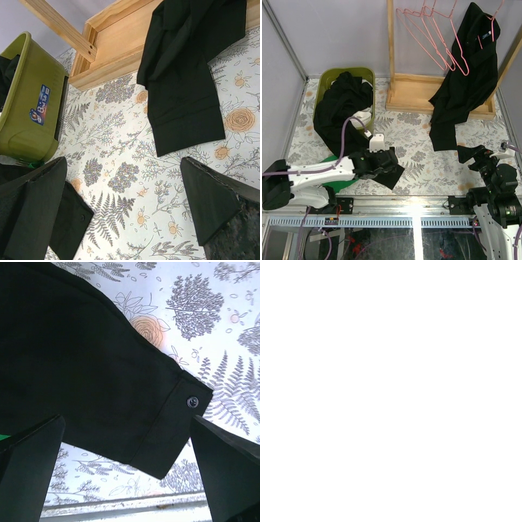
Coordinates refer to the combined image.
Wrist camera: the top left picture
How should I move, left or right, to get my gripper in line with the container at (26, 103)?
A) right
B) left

B) left

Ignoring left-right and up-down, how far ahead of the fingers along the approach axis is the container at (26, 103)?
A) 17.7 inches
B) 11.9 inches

B) 11.9 inches

